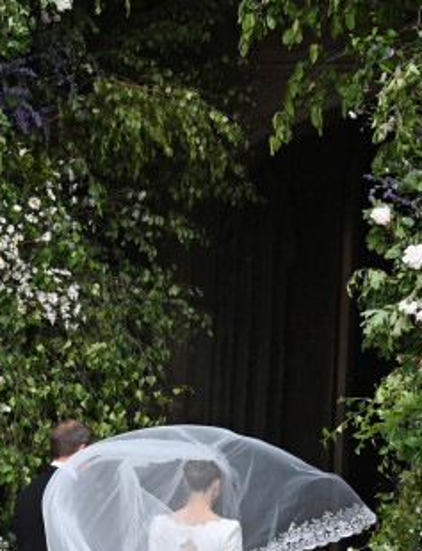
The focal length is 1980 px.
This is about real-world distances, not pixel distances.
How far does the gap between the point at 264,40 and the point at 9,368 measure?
8.20ft

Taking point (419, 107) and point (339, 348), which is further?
point (339, 348)

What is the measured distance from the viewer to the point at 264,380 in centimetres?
1029

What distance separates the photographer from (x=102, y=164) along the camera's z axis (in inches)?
344

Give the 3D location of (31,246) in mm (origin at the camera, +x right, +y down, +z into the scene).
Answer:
(-755, -120, 8295)

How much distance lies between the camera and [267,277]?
10384 mm

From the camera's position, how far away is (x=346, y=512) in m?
7.20

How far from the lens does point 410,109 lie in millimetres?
7231

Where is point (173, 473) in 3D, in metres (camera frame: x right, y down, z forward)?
(-0.13, 0.69, 6.86)

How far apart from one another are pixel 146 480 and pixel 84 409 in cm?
148

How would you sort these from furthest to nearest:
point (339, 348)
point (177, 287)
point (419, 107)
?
point (339, 348), point (177, 287), point (419, 107)

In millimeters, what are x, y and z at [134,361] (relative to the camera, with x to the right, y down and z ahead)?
(-328, 366, 8469)

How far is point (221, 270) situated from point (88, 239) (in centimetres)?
157

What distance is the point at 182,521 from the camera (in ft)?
22.4

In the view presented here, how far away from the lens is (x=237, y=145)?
9265 millimetres

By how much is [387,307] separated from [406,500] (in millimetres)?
697

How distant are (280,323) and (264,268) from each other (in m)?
0.31

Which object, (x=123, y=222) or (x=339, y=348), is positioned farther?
(x=339, y=348)

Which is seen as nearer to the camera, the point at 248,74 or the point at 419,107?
the point at 419,107

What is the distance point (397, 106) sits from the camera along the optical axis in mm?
7255

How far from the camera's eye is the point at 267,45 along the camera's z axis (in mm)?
9671

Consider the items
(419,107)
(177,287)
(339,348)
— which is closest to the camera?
(419,107)

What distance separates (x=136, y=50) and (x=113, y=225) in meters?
0.81
